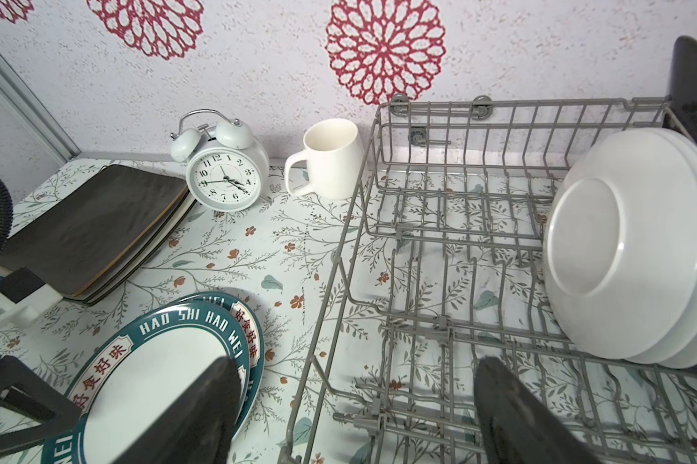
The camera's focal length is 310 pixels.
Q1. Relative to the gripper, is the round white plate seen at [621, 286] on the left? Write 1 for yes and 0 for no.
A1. 0

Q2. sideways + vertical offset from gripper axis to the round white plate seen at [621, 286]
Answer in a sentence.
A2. You'd move 19.1 centimeters to the right and 6.8 centimeters down.

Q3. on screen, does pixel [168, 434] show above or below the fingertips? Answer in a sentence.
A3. Pixel [168, 434] appears below the fingertips in the photo.

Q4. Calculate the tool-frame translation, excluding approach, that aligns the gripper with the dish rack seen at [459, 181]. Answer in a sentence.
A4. In the tool frame, pointing the fingers straight at the dish rack seen at [459, 181] calls for a shift of 15.3 centimeters to the right and 10.6 centimeters down.

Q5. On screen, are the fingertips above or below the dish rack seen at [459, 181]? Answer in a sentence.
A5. In the photo, the fingertips are below the dish rack seen at [459, 181].

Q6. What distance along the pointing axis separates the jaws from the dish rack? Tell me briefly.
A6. 38.1 centimeters ahead.

